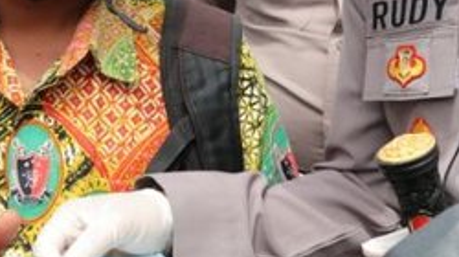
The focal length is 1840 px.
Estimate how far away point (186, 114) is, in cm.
160.6
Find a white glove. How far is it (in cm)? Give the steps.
Pixel: (103, 230)
Opposite edges: (32, 250), (171, 212)
Size in the image = sqrt((171 - 32)^2 + (250 - 212)^2) = 144 px
Real size ≈ 11.5 cm
Depth = focal length * real size / size in the image = 1840 * 11.5 / 144 = 146.9 cm
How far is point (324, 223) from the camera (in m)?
1.582
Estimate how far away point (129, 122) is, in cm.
160.7
